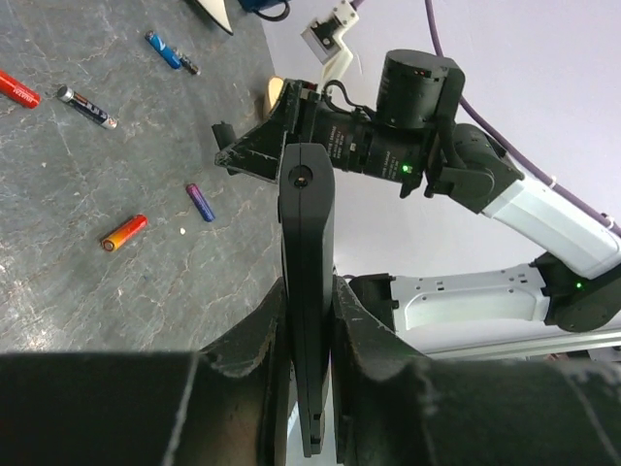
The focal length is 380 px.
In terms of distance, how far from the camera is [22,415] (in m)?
0.03

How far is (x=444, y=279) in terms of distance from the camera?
518mm

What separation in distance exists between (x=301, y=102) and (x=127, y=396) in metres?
0.35

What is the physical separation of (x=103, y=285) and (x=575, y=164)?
810 millimetres

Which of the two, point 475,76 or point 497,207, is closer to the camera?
point 497,207

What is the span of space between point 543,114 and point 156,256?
2.405 feet

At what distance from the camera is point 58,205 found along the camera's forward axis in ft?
0.78

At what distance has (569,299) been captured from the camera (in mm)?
452

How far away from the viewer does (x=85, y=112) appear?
268 millimetres

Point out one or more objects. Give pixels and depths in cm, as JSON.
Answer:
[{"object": "remote control", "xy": [309, 214], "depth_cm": 8.8}]

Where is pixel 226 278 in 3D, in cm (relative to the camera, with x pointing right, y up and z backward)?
(-9.8, -4.8, -41.5)

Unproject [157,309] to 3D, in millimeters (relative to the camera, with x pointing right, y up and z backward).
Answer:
(-127, -60, -303)

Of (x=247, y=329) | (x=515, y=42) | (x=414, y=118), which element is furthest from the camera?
(x=515, y=42)

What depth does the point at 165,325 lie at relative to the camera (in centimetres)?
30.7

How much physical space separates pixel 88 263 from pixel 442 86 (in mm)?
307

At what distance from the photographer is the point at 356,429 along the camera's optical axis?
6.1 centimetres

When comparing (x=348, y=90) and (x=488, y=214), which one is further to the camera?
(x=348, y=90)

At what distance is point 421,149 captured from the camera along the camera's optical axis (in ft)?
1.18
